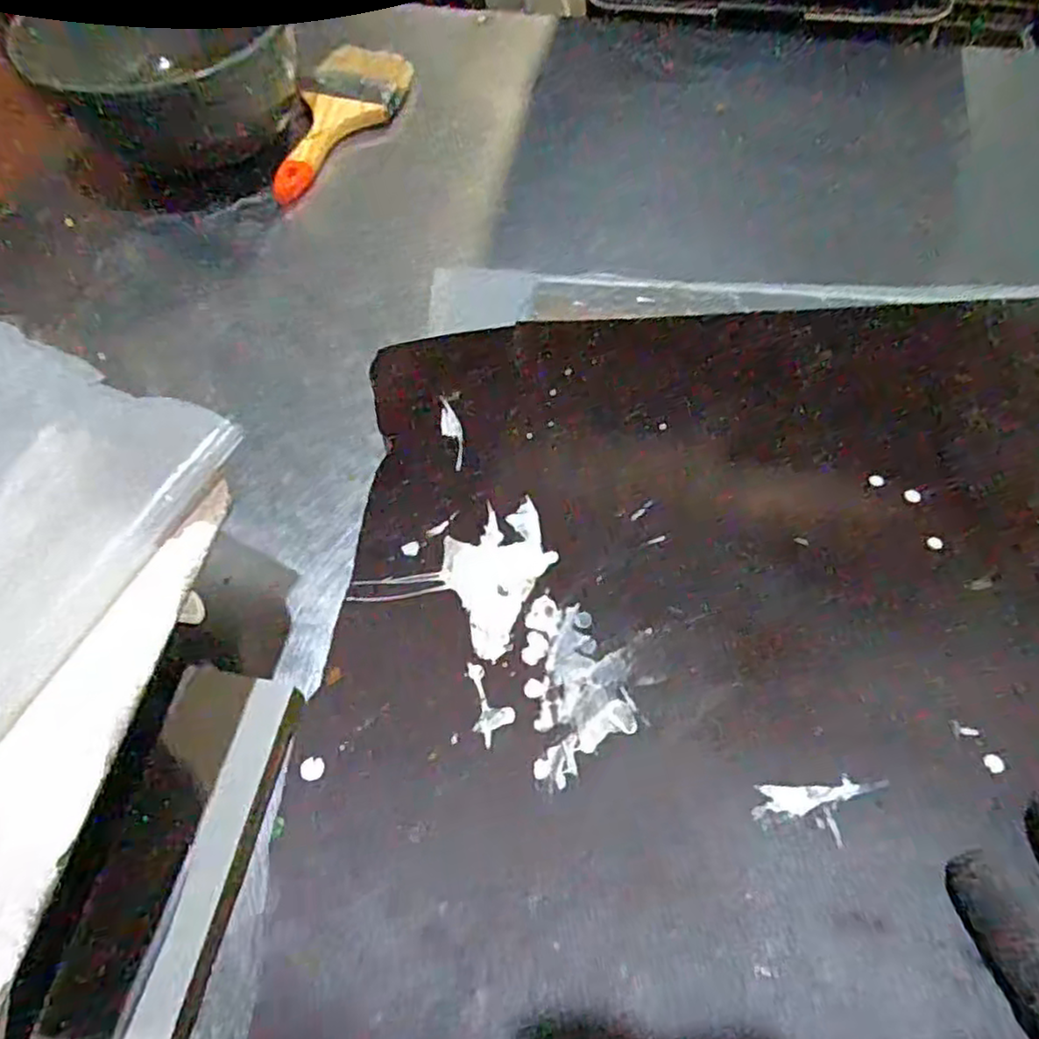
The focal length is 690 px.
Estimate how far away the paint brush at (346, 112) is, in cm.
67.4
